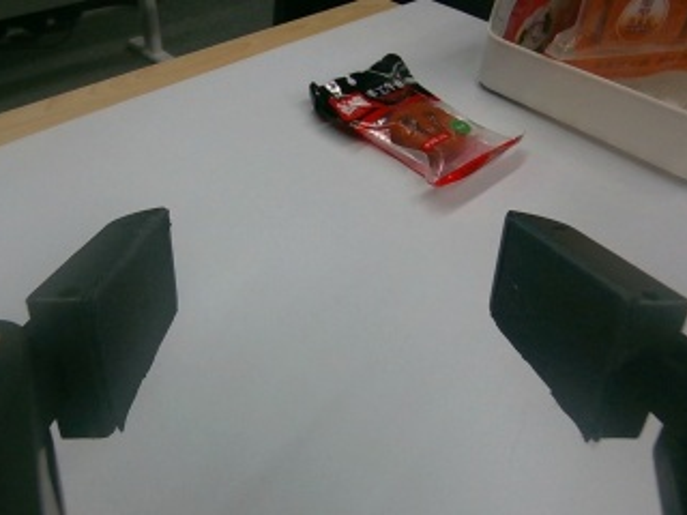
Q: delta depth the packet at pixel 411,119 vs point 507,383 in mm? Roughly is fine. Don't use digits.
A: One hundred twenty-two millimetres
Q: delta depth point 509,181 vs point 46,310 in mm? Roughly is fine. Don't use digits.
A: Two hundred ninety-six millimetres
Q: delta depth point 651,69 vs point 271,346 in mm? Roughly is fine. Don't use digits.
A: One hundred sixty millimetres
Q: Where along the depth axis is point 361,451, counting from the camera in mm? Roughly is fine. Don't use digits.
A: Two hundred five millimetres
